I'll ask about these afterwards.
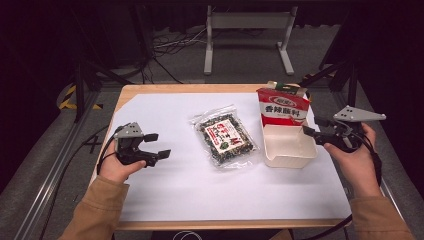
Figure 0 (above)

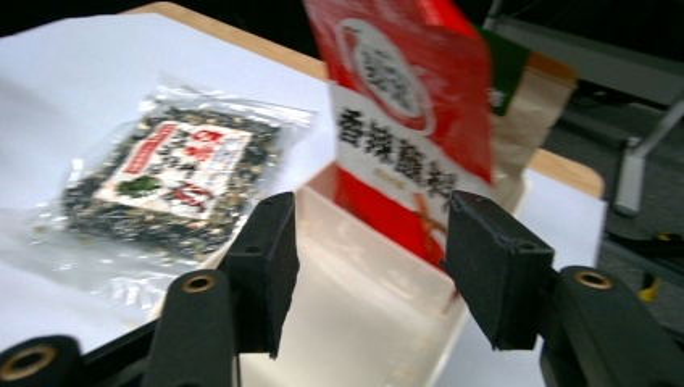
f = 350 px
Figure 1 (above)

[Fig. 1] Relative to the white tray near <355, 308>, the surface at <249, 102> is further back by fifteen centimetres.
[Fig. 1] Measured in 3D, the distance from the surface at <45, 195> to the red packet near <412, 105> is thirty-three centimetres.
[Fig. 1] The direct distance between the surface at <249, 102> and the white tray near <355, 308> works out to twenty-seven centimetres.
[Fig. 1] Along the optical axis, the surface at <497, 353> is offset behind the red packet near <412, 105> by seven centimetres.
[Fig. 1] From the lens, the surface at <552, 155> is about forty-four centimetres away.
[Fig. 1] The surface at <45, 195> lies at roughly thirty-one centimetres from the camera.
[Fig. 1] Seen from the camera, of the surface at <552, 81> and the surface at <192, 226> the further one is the surface at <192, 226>.
